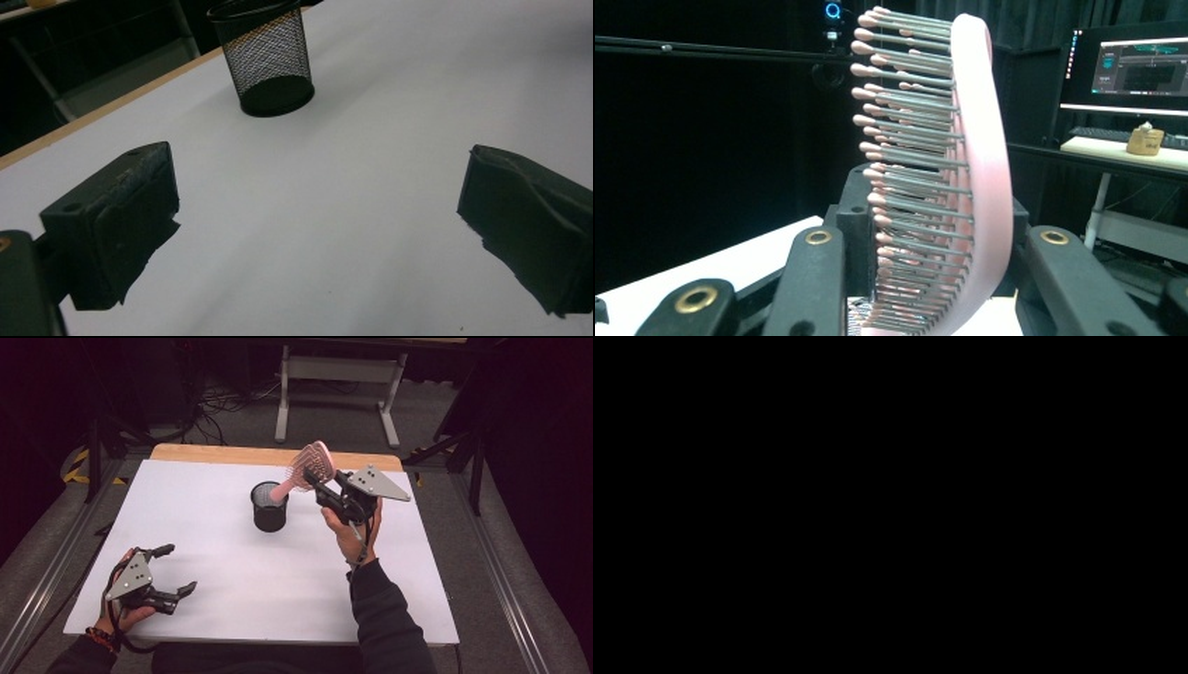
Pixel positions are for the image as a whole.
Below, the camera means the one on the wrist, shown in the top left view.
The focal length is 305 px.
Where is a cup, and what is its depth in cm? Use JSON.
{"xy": [270, 59], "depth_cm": 28.1}
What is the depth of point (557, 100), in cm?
24.8
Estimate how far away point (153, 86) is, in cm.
49.9
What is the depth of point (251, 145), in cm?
27.7
